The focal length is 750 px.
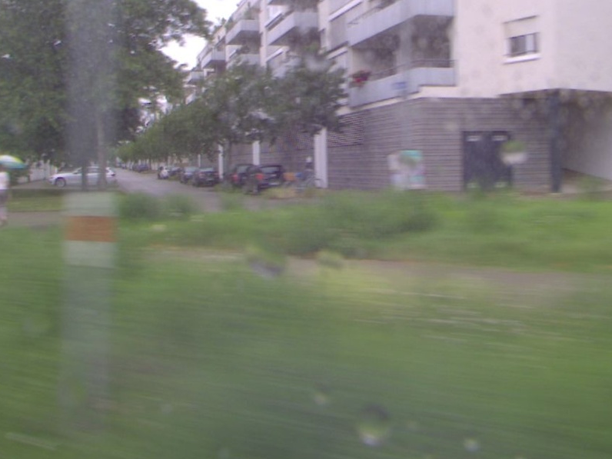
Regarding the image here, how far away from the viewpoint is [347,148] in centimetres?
4232

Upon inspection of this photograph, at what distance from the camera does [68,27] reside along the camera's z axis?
33.8 m

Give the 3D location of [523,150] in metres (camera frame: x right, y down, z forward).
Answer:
(8.57, -2.99, 29.25)

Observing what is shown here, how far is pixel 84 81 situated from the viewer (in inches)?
1399

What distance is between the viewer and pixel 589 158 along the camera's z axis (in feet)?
110

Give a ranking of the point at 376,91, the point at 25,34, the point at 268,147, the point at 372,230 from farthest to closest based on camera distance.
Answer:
the point at 268,147
the point at 25,34
the point at 376,91
the point at 372,230

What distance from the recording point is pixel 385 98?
31.3 m

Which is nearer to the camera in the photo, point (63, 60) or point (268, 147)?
point (63, 60)

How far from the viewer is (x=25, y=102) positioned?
1360 inches

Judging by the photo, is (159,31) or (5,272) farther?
(159,31)

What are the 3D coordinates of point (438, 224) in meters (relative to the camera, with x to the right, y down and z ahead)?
(2.05, -0.08, 11.60)

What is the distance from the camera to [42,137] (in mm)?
36381

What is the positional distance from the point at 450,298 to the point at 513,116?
990 inches

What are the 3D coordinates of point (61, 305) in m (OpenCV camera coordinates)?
(-1.52, 0.45, 4.79)

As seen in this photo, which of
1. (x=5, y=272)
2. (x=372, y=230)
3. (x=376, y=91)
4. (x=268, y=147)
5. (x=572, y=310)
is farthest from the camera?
(x=268, y=147)

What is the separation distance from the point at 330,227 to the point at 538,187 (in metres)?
20.3

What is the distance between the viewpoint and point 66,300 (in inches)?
184

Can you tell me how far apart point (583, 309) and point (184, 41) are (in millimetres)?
33073

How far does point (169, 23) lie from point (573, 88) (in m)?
19.1

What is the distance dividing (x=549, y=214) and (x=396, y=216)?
3.02 metres

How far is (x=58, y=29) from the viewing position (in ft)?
111

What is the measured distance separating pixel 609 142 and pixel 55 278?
31069 millimetres

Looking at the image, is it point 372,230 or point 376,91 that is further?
point 376,91
